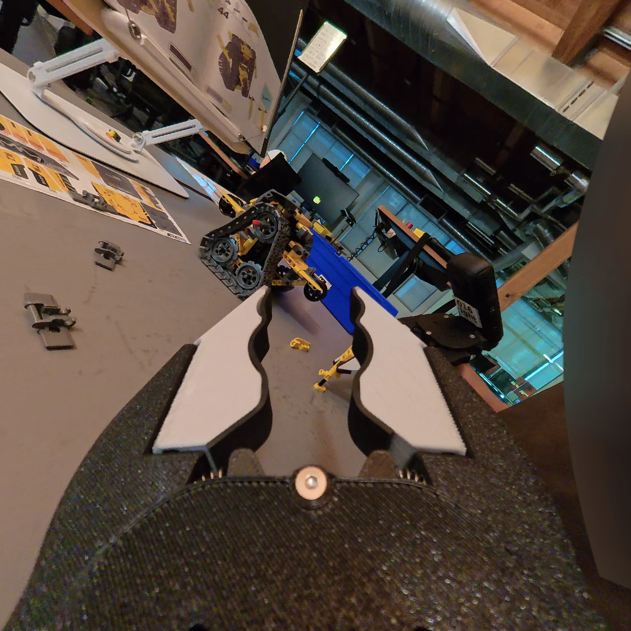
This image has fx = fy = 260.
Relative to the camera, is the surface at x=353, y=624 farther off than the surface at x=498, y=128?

no

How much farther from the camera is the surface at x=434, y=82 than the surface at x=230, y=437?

3388 millimeters

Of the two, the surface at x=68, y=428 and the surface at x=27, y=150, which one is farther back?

the surface at x=27, y=150

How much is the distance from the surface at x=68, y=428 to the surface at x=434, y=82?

4837 millimeters

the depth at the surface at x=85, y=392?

129 millimeters

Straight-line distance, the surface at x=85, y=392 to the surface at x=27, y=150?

263 millimeters

